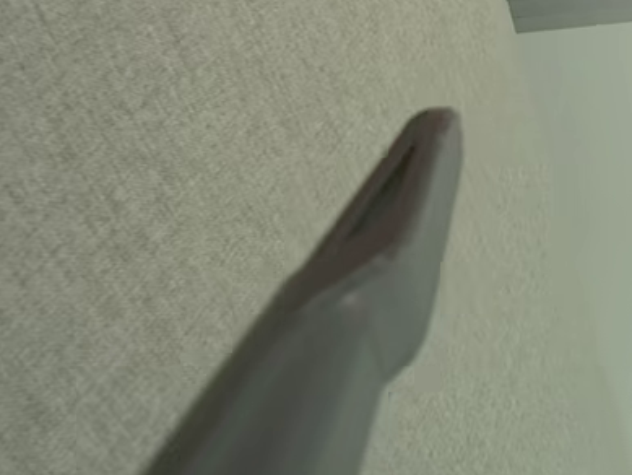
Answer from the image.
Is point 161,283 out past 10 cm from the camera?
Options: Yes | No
Yes
